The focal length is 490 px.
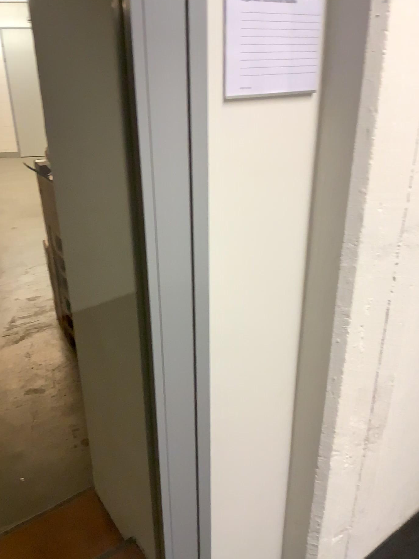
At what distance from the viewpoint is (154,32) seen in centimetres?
72

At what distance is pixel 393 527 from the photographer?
5.71ft

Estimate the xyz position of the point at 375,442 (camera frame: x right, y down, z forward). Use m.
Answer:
(0.49, 0.48, 1.45)

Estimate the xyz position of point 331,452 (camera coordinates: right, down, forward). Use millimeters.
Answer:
(318, 450, 1279)

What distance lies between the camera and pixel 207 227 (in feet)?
2.98

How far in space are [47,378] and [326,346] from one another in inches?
94.1

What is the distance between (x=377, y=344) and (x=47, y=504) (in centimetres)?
177

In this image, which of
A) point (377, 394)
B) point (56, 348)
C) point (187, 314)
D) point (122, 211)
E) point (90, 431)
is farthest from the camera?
point (56, 348)

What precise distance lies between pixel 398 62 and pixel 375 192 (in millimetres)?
242

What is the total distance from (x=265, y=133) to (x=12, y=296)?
8.23 ft

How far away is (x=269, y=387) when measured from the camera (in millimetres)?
1216

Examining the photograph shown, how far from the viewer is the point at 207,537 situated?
1.27 meters

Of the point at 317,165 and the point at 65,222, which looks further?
the point at 65,222

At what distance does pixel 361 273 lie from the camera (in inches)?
41.7

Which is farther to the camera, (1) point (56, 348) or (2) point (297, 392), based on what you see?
(1) point (56, 348)

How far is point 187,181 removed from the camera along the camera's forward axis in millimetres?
848

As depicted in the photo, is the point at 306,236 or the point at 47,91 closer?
the point at 306,236

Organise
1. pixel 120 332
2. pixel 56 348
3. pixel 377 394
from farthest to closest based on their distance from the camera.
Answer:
pixel 56 348, pixel 120 332, pixel 377 394

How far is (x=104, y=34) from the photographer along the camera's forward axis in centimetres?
103

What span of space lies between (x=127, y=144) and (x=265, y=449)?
2.86 feet

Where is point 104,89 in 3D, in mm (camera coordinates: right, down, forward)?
(-232, -419, 1074)

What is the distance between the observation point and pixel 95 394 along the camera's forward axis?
1.74m

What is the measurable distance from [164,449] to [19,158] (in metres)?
2.37
